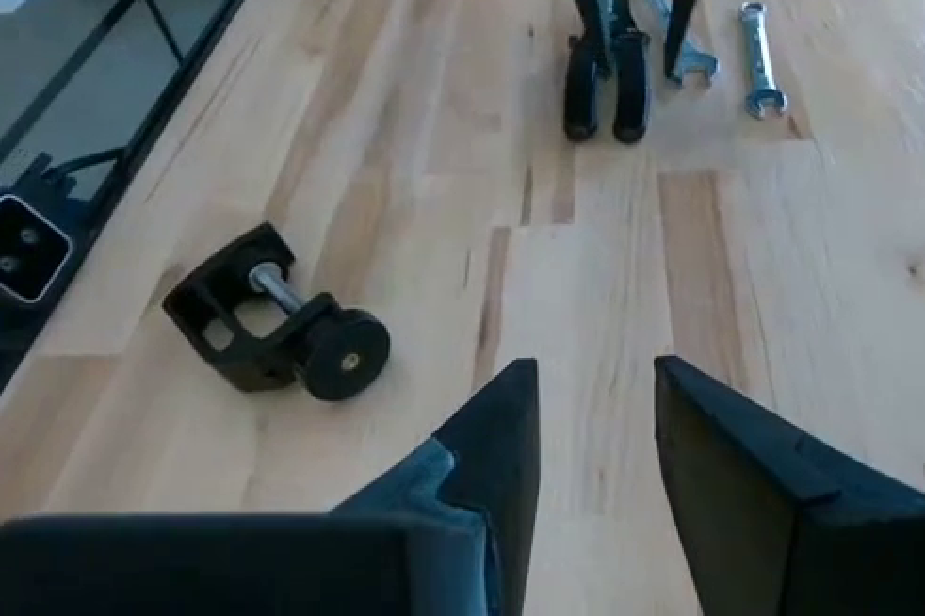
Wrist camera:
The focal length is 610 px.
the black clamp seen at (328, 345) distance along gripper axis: 125 mm.
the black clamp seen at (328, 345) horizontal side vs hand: Left.
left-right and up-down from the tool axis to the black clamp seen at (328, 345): 97 mm to the left, 56 mm down.
